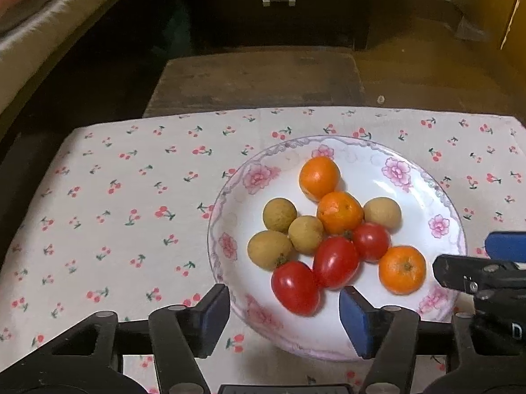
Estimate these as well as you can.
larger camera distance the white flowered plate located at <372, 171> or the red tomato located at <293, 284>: the white flowered plate
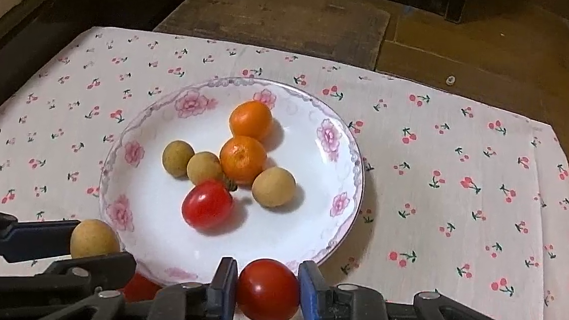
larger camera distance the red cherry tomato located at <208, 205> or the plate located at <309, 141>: the plate
